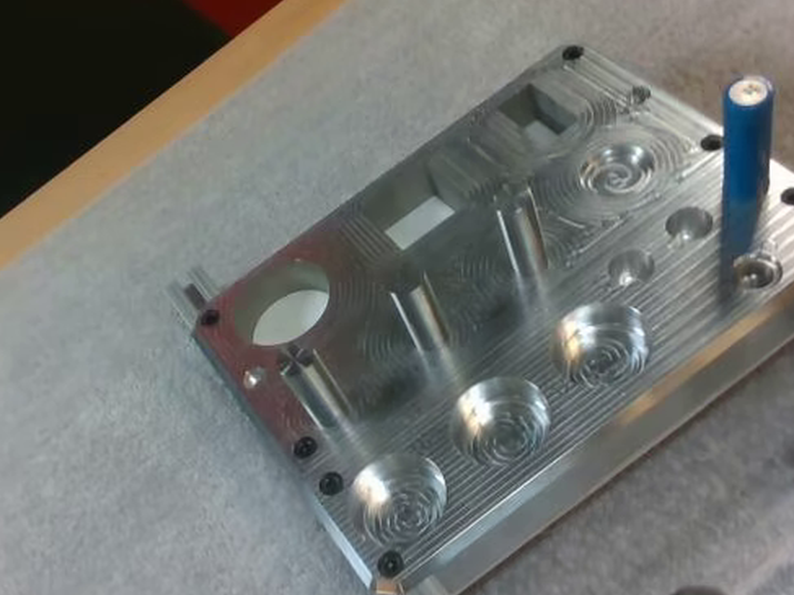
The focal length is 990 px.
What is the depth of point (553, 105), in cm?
48.5
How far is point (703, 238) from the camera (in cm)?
41.4
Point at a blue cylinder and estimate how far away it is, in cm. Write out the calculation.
Position in the image: (750, 95)
Opposite edges: (748, 77), (748, 251)
Apparent size = 251 - 77 = 174 px
Physical size ≈ 6.8 cm
Distance from the camera = focal length · physical size / apparent size = 990 · 6.8 / 174 = 38.7 cm
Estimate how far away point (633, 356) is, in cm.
39.7
